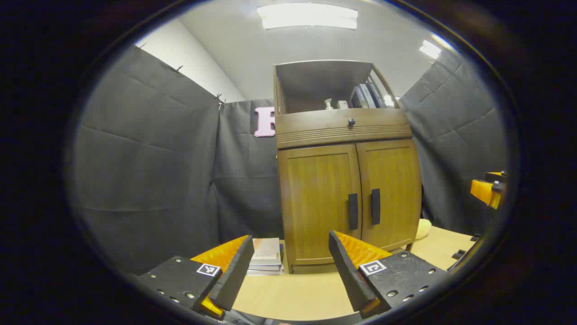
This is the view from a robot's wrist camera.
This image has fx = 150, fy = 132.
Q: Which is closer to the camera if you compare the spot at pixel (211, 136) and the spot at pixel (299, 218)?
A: the spot at pixel (299, 218)
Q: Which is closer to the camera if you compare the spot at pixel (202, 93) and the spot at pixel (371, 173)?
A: the spot at pixel (371, 173)
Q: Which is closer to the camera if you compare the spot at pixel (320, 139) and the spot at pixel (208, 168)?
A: the spot at pixel (320, 139)
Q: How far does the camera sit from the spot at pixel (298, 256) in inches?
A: 18.6 in
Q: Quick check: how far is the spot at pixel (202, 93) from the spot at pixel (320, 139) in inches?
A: 49.5 in
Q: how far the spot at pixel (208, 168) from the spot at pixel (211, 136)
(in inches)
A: 13.0 in
